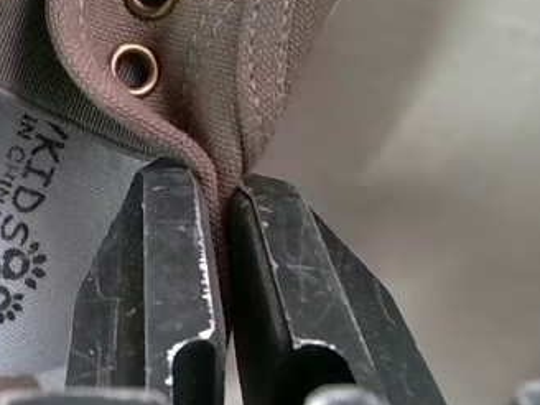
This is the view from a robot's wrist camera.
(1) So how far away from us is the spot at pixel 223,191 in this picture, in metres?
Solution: Close to 0.092 meters.
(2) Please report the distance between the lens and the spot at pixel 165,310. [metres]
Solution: Roughly 0.063 meters.
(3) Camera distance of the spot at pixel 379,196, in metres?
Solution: Roughly 0.130 meters.
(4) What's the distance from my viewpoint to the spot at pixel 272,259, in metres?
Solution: I'd say 0.074 meters.
